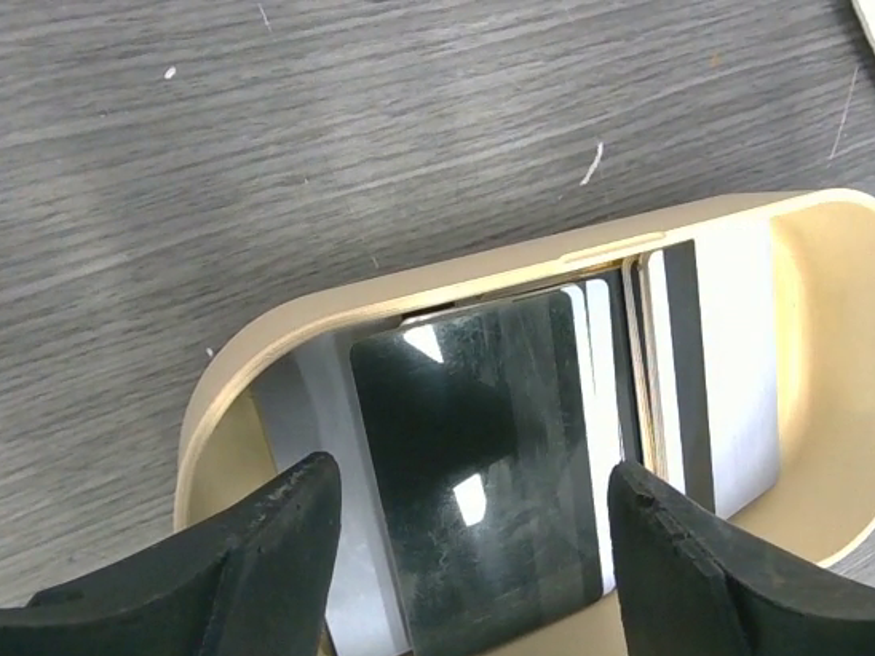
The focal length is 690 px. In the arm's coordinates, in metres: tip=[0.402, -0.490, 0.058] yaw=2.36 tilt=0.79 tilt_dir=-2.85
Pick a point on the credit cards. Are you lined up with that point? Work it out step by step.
Credit cards: at (483, 449)
Where the gripper would land if lowered straight down: (453, 458)
Offset right in the image ≈ 0.007 m
Offset up in the image ≈ 0.001 m
Image right, in the arm's axes = (cos(yaw), sin(yaw)) = (cos(2.36), sin(2.36)) = (-0.710, 0.704)
Image up, in the arm's axes = (-sin(yaw), cos(yaw)) = (-0.704, -0.710)
Move = offset right × image right + offset up × image up = 0.007 × (-0.710, 0.704) + 0.001 × (-0.704, -0.710) = (-0.006, 0.004) m
Target = tip + move = (0.402, -0.490) + (-0.006, 0.004) = (0.396, -0.486) m
Length of the move = √((-0.006)² + 0.004²) = 0.007 m
Lined up (within 0.02 m)? 0.007 < 0.02, so yes
